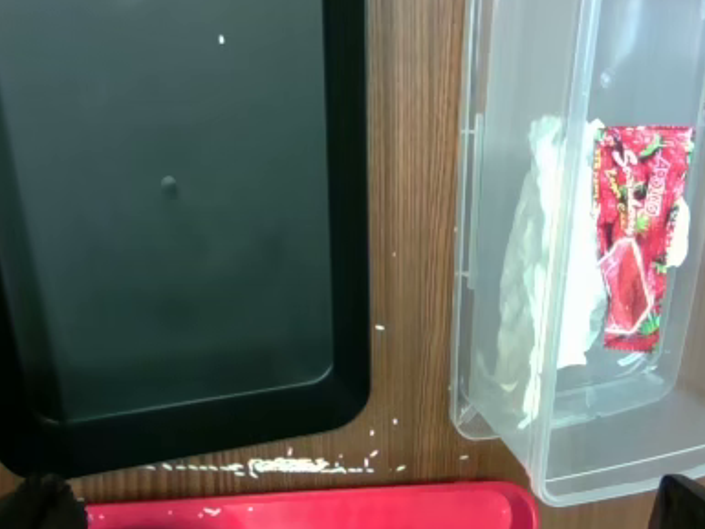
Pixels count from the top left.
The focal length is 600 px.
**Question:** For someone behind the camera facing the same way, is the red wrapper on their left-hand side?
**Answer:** no

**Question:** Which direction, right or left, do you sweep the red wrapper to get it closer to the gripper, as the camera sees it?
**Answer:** left

